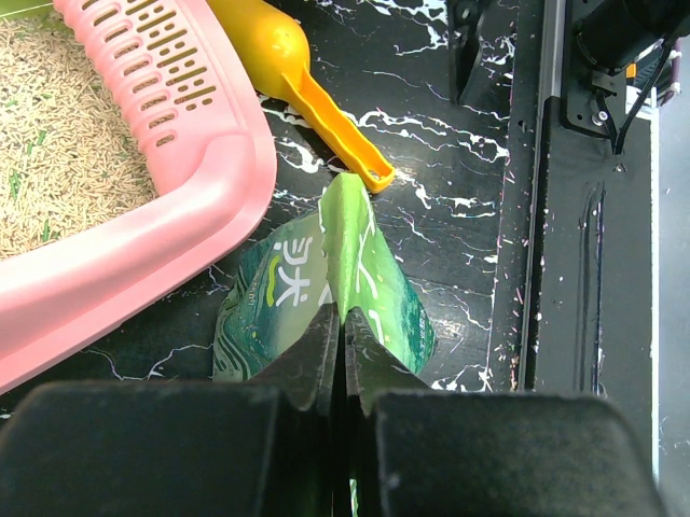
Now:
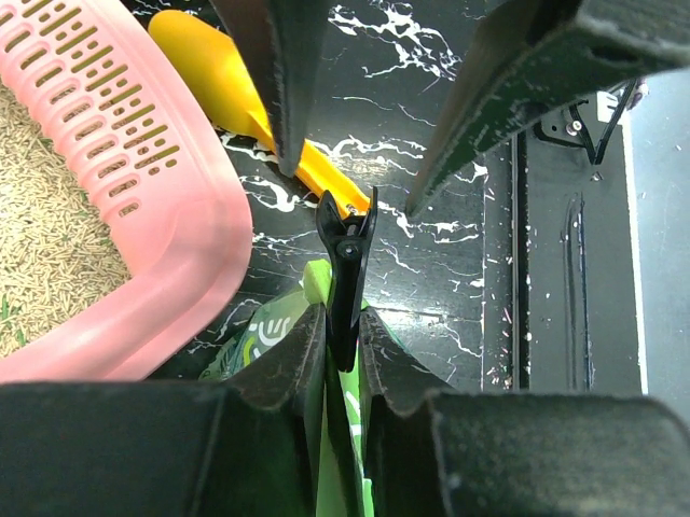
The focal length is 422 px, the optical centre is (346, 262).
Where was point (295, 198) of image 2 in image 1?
[320, 161]
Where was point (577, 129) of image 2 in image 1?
[603, 120]
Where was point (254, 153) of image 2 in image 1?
[285, 116]
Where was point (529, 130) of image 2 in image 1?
[555, 118]
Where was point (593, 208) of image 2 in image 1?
[614, 198]
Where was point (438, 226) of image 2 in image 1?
[456, 201]
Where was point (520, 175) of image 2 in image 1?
[542, 160]
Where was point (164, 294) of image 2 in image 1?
[190, 214]
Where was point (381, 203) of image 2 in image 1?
[401, 173]
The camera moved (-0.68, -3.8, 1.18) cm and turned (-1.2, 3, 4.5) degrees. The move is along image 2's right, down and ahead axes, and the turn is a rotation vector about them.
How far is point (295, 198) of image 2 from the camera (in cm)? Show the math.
Same point in image 1: (320, 161)
Lens distortion: small
Without the rotation = (320, 161) rotated by (1.2, -3, -4.5) degrees = (289, 154)
Disparity in y = 154 - 198 = -44 px
Pixels from centre = 154 - 262 = -108 px
Depth = (focal length · move down - pixels from centre · move ahead) / disparity = (422 · (-3.8) - (-108) · 1.18) / (-44) = (-1603.6 - (-127.44)) / (-44) = -1476.16 / (-44) = 33.5 cm
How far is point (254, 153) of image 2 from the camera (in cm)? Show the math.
Same point in image 1: (285, 116)
Lens distortion: small
Without the rotation = (285, 116) rotated by (1.2, -3, -4.5) degrees = (250, 111)
Disparity in y = 111 - 153 = -42 px
Pixels from centre = 111 - 262 = -151 px
Depth = (focal length · move down - pixels from centre · move ahead) / disparity = (422 · (-3.8) - (-151) · 1.18) / (-42) = (-1603.6 - (-178.18)) / (-42) = -1425.42 / (-42) = 33.9 cm
